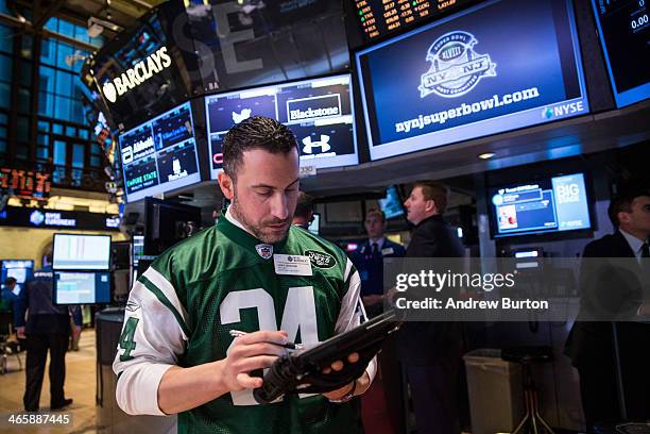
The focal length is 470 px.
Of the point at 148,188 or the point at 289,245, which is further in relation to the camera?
the point at 148,188

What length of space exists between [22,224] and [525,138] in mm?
10492

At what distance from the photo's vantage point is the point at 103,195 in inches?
614

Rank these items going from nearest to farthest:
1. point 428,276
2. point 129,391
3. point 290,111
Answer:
point 129,391 → point 428,276 → point 290,111

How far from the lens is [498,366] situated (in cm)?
370

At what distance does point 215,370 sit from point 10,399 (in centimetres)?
651

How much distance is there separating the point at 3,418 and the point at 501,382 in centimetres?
492

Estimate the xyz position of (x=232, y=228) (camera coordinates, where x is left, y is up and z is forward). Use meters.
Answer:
(0.23, -0.03, 1.16)

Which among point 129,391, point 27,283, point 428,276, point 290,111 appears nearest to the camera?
point 129,391

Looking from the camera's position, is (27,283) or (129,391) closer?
(129,391)

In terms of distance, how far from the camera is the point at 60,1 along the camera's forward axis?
8891 millimetres

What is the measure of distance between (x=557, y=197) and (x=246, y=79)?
337cm

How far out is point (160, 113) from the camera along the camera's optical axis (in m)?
4.63

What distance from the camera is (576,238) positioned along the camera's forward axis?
3.88 metres

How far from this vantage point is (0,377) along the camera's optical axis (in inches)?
286

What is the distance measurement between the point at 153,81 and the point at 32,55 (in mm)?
13587

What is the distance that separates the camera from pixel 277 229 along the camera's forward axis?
1.09m

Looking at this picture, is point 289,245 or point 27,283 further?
point 27,283

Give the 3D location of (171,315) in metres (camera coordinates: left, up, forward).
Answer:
(0.33, -0.21, 1.02)

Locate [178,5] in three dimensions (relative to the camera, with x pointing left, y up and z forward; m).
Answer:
(1.37, 1.98, 4.38)

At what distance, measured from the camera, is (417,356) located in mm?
2850

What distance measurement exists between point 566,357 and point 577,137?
72.3 inches

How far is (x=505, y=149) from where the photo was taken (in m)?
3.27
